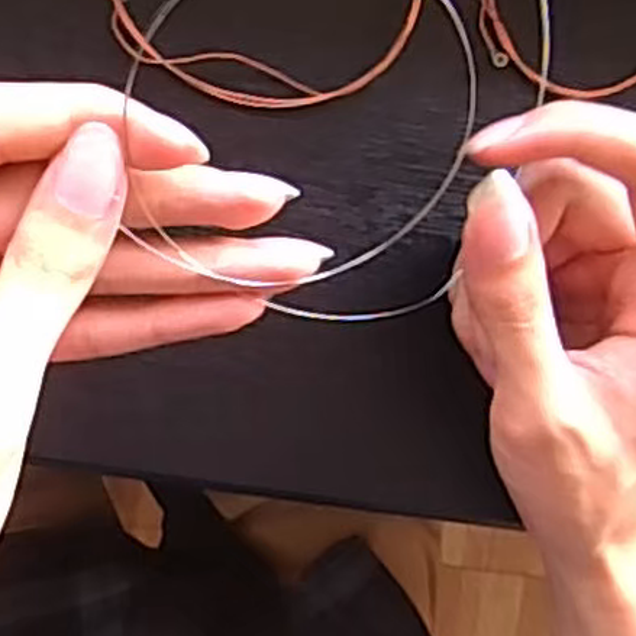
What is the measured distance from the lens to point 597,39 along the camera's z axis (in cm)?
31.3

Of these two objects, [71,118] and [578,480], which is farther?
[578,480]

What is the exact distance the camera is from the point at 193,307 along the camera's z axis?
8.78 inches

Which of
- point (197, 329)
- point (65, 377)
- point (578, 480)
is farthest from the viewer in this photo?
point (65, 377)

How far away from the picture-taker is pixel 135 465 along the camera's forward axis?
0.306 metres

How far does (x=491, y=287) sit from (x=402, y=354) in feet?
0.246

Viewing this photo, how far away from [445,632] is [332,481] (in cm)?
26.8

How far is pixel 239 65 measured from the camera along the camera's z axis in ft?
0.937

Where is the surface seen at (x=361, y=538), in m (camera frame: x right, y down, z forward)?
(0.021, 0.109, 0.491)

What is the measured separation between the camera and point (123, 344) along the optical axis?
0.227 m

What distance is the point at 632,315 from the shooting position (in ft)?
0.851

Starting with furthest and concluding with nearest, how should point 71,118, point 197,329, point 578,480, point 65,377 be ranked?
point 65,377
point 578,480
point 197,329
point 71,118

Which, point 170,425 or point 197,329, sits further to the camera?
point 170,425

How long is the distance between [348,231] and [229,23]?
0.072 m

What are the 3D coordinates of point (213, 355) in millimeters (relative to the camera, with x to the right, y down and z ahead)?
(-33, 12, 305)

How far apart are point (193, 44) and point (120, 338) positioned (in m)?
0.102

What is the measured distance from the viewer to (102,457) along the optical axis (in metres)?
0.303

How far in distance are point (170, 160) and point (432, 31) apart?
0.130 meters

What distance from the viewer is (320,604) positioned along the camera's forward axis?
1.564ft

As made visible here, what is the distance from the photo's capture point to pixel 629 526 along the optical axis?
28.1 cm

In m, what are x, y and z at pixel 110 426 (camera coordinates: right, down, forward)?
(-0.065, 0.034, 0.303)

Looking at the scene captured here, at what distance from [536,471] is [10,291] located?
14.3 centimetres

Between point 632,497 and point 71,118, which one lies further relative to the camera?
point 632,497
